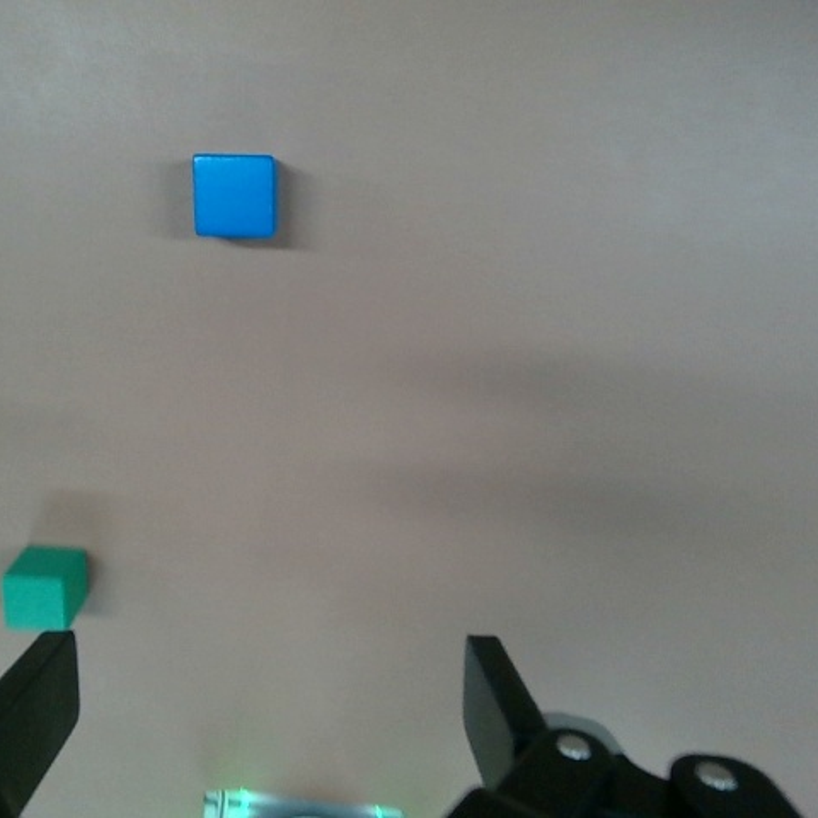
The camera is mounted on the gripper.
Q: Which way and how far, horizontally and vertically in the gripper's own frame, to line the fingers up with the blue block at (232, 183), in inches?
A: Left by 1.7 inches, then up by 7.0 inches.
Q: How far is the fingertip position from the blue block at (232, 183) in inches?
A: 13.5 inches.
